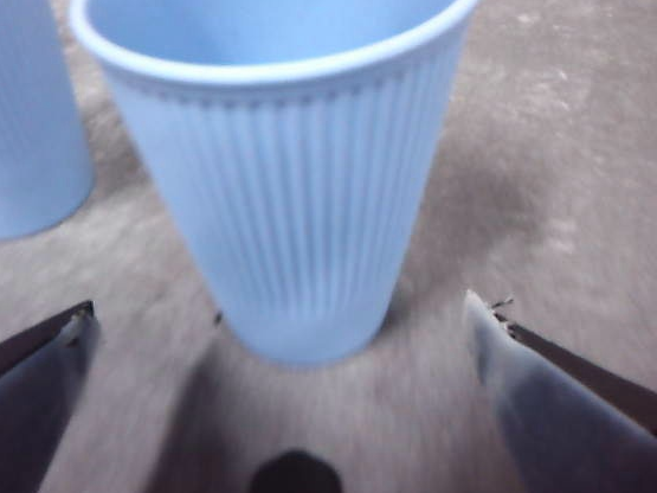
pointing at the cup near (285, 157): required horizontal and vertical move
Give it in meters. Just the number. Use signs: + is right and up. [+0.000, +0.048]
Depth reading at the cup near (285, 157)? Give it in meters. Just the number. 0.092
